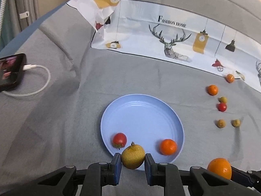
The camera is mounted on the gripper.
Can you estimate how wide the small orange at pixel (168, 146) actually is? Measure in cm.
about 4.2 cm

In this picture, how far from the camera is the blue plate at pixel (142, 114)? Measure in cm.
about 38.4 cm

What's the distance from my viewpoint to the printed white cloth at pixel (179, 39)? Measure in cm.
about 59.6 cm

